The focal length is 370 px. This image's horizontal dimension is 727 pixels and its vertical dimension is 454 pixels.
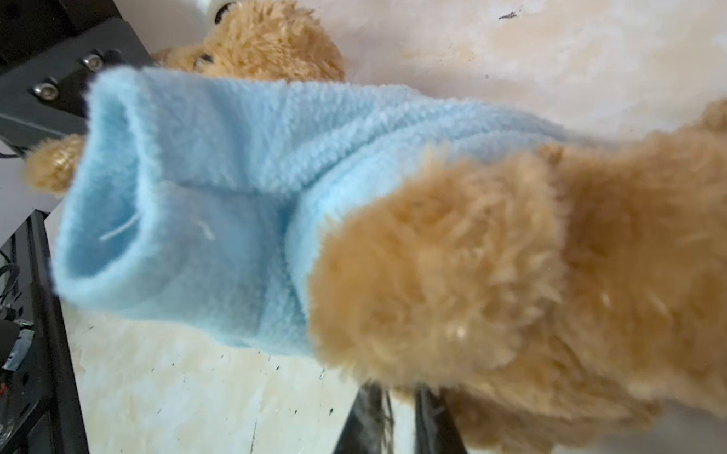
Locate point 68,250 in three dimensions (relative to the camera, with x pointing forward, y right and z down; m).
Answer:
(0.066, -0.048, 0.003)

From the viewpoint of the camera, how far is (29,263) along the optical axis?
1.687ft

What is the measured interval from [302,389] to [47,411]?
0.256 m

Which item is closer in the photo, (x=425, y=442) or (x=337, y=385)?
(x=425, y=442)

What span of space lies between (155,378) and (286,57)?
248 millimetres

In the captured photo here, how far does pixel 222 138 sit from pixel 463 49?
25.5cm

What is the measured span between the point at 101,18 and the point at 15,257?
549 mm

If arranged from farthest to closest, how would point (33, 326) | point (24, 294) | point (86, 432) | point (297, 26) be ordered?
point (24, 294), point (33, 326), point (86, 432), point (297, 26)

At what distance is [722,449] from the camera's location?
12.0cm

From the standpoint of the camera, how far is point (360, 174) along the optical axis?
0.234 ft

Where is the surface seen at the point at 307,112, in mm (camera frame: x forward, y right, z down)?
(74, -11, -22)

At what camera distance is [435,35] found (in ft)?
0.977

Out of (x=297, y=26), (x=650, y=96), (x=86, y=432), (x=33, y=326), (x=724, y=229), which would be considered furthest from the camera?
(x=33, y=326)

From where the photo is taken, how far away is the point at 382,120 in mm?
75

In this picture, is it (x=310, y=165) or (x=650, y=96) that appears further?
(x=650, y=96)

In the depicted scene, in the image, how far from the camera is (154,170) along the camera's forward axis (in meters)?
0.062

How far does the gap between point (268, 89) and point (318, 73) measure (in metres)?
0.077

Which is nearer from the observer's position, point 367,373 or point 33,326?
point 367,373

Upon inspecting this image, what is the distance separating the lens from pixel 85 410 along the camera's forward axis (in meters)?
0.315

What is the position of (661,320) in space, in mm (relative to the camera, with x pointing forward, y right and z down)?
(61, 51, 15)

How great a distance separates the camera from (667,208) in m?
0.061

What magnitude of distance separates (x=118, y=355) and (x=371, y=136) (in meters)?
0.336

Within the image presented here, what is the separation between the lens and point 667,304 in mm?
60
